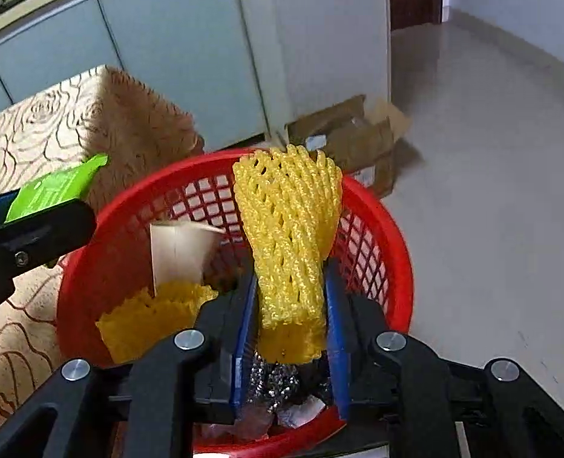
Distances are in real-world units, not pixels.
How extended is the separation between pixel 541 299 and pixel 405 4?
173.3cm

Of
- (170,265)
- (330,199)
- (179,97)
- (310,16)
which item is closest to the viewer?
(330,199)

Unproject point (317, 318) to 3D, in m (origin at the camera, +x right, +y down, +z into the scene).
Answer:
(0.010, 0.025, 0.103)

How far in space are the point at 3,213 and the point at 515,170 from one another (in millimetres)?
1310

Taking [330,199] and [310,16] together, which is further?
[310,16]

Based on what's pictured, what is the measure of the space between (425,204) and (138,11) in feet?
3.249

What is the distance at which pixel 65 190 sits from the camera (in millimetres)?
139

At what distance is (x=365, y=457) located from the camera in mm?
352

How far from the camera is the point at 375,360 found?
78 millimetres

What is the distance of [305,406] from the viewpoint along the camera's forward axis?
24.2cm

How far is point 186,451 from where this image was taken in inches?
2.16

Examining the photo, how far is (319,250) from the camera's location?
0.400ft

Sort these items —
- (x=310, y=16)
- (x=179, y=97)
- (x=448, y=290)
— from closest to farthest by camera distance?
(x=310, y=16)
(x=448, y=290)
(x=179, y=97)

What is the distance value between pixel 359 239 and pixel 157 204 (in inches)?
5.71

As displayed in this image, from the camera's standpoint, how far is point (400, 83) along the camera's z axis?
4.819 feet

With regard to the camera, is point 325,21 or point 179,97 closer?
point 325,21

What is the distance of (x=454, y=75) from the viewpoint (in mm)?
1453

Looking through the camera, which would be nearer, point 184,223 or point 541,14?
point 184,223

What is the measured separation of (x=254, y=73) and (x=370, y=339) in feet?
3.782

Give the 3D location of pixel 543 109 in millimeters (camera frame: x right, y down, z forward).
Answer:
(1098, -462, 1218)

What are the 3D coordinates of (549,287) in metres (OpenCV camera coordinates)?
(0.707, 0.180, 0.801)

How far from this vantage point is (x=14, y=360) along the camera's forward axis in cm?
17.3

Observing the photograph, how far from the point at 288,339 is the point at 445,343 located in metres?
0.820
